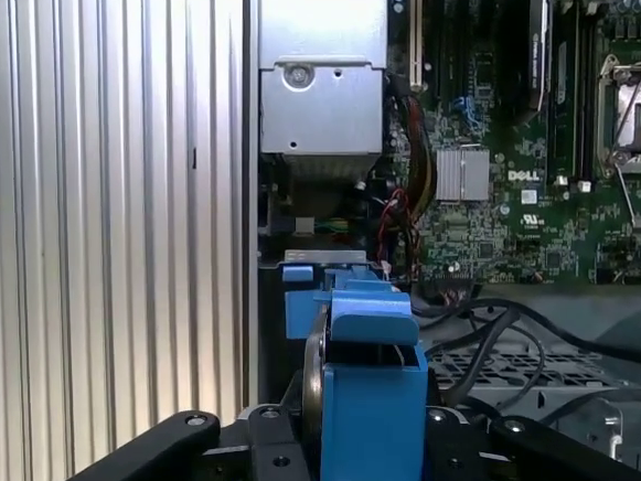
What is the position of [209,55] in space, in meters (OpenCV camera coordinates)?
(-0.099, -0.165, 0.391)

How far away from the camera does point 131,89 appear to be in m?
0.388

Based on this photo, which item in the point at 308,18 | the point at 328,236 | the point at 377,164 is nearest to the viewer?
the point at 308,18

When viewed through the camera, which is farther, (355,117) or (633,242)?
(633,242)

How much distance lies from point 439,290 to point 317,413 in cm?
28.0

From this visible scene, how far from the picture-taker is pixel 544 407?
0.963 feet

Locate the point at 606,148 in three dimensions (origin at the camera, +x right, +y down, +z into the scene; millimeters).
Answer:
(242, -78, 373)

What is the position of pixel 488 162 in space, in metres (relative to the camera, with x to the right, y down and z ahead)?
(0.139, -0.064, 0.365)

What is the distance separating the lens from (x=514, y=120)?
1.092 feet

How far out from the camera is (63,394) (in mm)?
384

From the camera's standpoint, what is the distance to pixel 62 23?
0.387 metres

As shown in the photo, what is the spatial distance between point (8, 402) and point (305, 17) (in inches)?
16.18

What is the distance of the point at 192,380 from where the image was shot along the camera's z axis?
0.389m

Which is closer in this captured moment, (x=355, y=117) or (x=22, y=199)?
(x=355, y=117)

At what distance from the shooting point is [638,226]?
35.4 cm

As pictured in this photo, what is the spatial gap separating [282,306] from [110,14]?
12.75 inches

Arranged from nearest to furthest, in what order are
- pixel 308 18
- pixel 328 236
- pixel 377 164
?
1. pixel 308 18
2. pixel 328 236
3. pixel 377 164

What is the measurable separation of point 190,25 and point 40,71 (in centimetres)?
14.0

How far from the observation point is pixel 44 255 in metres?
0.384

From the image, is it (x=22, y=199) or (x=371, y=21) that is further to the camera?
(x=22, y=199)

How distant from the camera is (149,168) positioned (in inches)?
15.34

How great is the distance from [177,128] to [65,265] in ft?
0.525

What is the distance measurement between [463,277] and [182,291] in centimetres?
24.7
